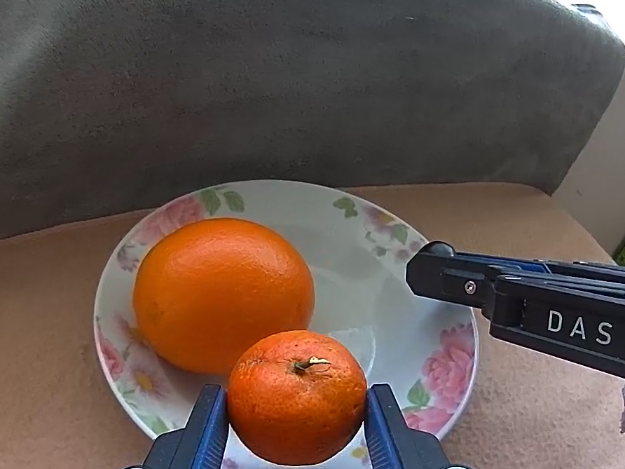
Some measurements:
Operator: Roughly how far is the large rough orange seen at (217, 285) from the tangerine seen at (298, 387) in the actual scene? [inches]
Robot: Looks like 2.5 inches.
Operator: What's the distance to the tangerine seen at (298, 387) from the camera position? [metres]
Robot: The tangerine seen at (298, 387) sits about 0.105 metres away.
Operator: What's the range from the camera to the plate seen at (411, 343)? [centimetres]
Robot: I'd estimate 20.6 centimetres.
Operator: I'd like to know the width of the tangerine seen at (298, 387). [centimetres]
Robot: 3.6 centimetres, roughly.
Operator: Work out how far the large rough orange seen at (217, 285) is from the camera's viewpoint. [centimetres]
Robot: 15.5 centimetres, roughly.
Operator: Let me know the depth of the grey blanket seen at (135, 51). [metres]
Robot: It's about 0.160 metres away.
